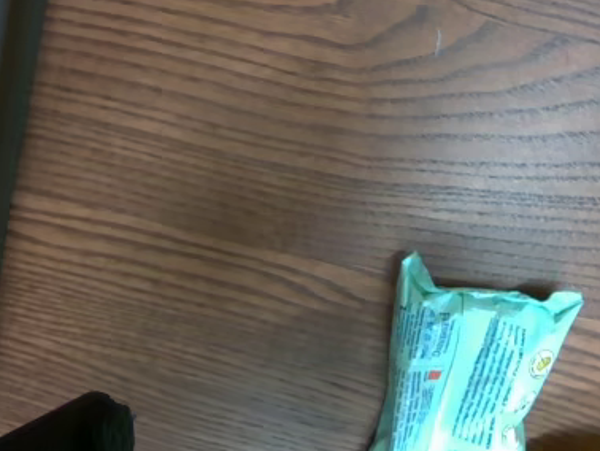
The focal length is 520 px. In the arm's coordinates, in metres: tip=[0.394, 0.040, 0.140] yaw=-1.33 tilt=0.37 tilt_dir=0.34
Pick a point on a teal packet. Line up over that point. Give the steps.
Teal packet: pixel (476, 340)
Spot straight below the gripper: (376, 287)
Error right in the image ≈ 0.042 m
Error up in the image ≈ -0.015 m
Image right, in the arm's axes = (cos(yaw), sin(yaw)) = (cos(-1.33), sin(-1.33)) = (0.238, -0.971)
Image up, in the arm's axes = (-sin(yaw), cos(yaw)) = (0.971, 0.238)
Move = error right × image right + error up × image up = 0.042 × (0.238, -0.971) + (-0.015) × (0.971, 0.238) = (-0.005, -0.044) m
Goal = tip + move = (0.394, 0.040) + (-0.005, -0.044) = (0.389, -0.004) m
Length of the move = √((-0.005)² + (-0.044)²) = 0.044 m
Lined up before moving (within 0.02 m)? 0.044 ≥ 0.02, so no
